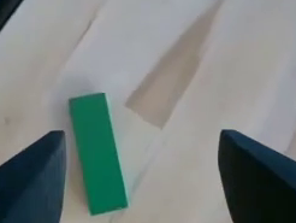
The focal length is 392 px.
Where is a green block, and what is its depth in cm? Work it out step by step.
Pixel: (99, 155)
Opposite edges: (86, 96), (109, 211)
Apparent size = √((109 - 86)² + (211 - 96)²) = 117 px
True size ≈ 7.5 cm
Distance from the camera = focal length · true size / apparent size = 392 · 7.5 / 117 = 25.1 cm
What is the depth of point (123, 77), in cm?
27.7
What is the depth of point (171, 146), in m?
0.270
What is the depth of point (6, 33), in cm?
27.6
